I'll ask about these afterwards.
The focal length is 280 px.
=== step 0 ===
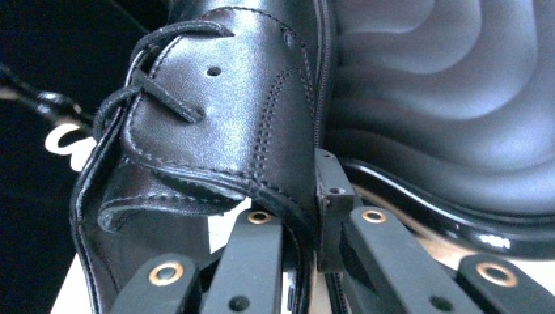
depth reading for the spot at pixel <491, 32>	135 mm
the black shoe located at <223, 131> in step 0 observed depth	77 mm
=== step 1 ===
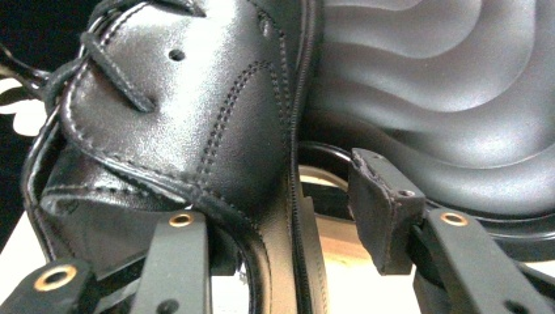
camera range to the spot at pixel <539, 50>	119 mm
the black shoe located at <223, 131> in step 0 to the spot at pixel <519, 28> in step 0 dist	147 mm
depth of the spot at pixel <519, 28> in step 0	130 mm
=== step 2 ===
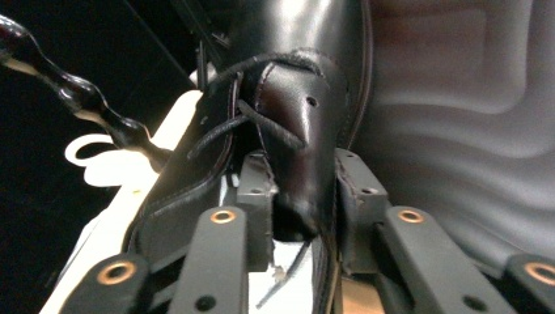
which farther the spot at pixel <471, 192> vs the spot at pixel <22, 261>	The spot at pixel <22, 261>
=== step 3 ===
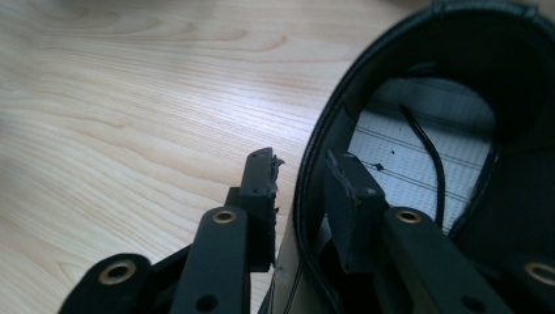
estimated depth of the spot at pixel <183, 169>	213 mm
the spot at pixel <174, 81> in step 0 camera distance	85 mm
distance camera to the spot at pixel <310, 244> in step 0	80 mm
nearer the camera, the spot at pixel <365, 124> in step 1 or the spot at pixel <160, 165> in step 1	The spot at pixel <160, 165> in step 1
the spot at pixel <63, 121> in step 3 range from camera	262 mm
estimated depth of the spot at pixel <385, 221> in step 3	72 mm
